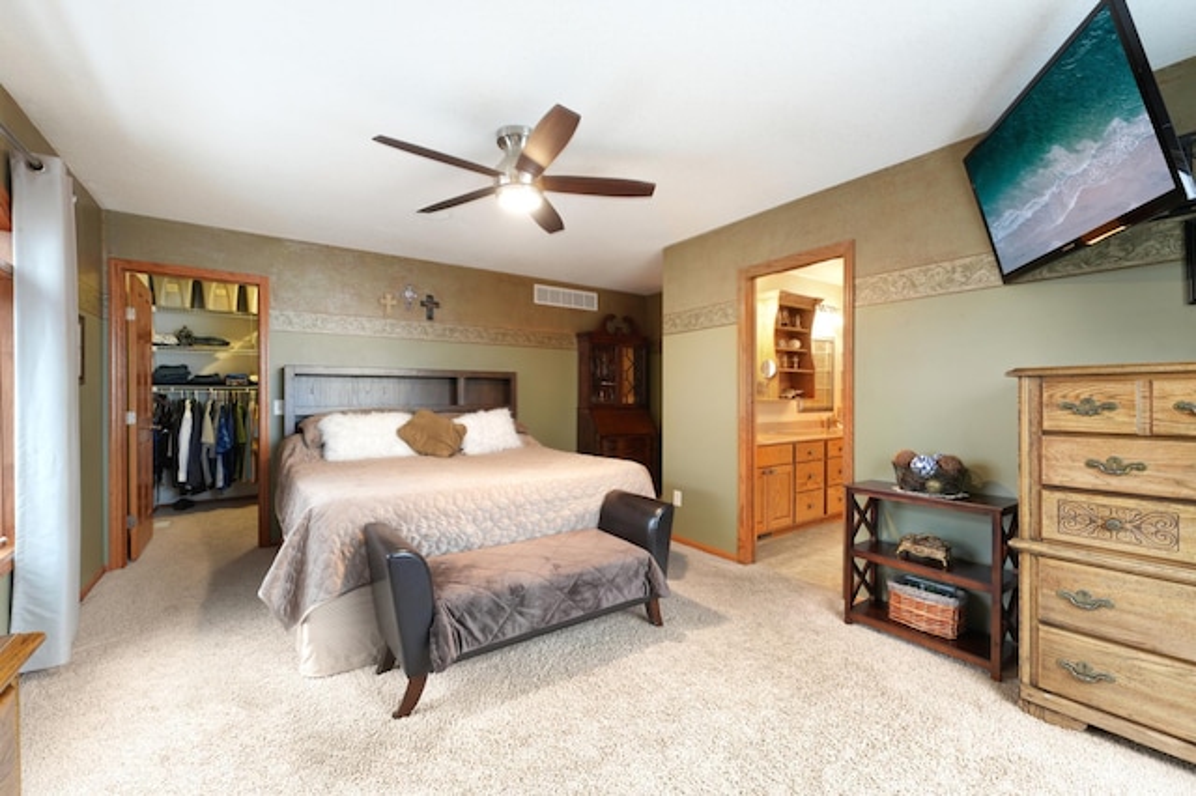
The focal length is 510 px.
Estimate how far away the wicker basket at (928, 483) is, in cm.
243.2
